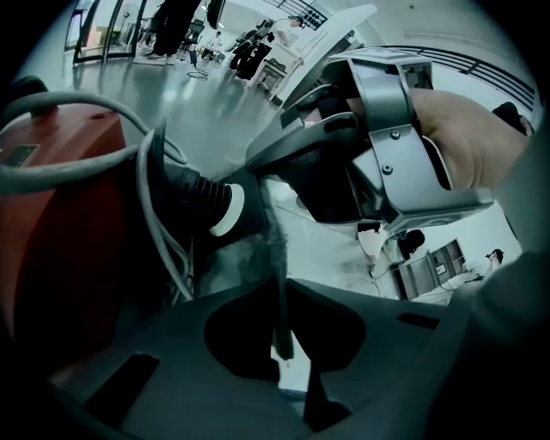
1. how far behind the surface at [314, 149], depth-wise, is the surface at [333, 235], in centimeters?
That's about 32.0 cm.
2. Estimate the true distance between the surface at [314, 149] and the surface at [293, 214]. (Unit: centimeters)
About 24.9 cm, straight-line.
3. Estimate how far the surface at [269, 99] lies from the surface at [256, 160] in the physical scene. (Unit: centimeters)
The distance is about 189.6 cm.
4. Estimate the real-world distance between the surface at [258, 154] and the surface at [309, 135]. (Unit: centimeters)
Straight line: 5.2 cm.
